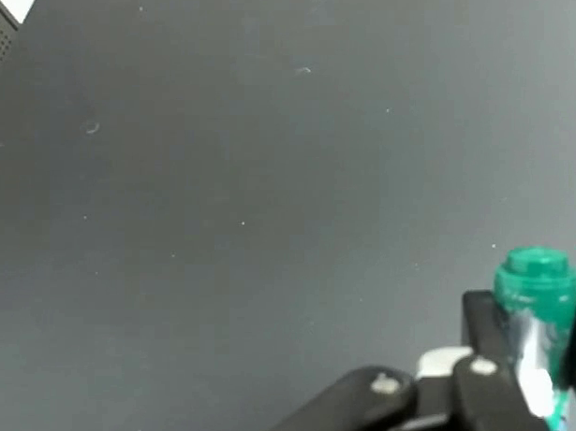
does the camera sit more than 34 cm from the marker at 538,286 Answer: No
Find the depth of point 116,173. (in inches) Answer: Approximately 17.9 in
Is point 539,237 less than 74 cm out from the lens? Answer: Yes
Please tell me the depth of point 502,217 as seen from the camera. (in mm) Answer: Approximately 386 mm
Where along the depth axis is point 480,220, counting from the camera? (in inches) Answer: Approximately 15.3 in
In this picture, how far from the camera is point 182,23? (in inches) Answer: Approximately 19.5 in
